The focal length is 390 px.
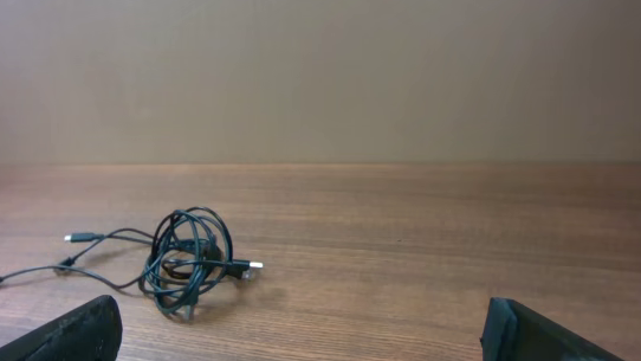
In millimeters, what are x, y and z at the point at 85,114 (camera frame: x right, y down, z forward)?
(-436, -123, 691)

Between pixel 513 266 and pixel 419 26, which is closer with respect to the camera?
pixel 513 266

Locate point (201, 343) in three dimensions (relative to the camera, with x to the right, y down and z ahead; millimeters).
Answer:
(-101, 139, 323)

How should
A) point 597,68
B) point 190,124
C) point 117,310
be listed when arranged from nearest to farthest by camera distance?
point 117,310
point 597,68
point 190,124

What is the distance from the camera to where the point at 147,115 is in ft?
2.190

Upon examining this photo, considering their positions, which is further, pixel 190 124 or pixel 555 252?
pixel 190 124

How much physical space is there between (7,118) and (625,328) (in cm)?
98.5

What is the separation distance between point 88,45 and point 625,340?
2.569 feet

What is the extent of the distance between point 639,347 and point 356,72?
0.435m

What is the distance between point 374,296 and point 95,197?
489 millimetres

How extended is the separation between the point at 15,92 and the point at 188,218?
1.891ft

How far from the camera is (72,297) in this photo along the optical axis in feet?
1.278

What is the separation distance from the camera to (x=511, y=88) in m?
0.538

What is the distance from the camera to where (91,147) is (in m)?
0.725

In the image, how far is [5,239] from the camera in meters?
0.506

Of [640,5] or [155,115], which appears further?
[155,115]

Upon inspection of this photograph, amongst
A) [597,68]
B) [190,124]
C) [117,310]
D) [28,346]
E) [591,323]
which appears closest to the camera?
[28,346]

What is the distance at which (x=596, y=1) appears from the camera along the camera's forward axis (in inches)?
18.61

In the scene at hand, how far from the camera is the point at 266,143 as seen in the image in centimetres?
65.1

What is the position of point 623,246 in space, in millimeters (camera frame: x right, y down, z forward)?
(304, 66, 392)

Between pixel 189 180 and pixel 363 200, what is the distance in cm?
29.7

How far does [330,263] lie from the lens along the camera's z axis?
406mm

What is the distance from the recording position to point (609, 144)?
551 millimetres
